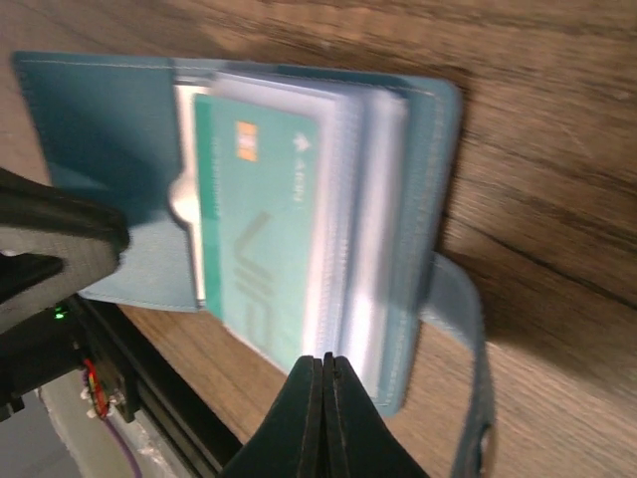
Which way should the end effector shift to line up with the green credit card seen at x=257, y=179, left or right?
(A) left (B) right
A
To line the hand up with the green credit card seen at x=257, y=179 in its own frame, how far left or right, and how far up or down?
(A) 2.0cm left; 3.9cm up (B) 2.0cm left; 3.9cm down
A
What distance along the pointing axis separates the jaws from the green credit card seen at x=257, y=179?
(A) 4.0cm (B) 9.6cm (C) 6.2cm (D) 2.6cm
A
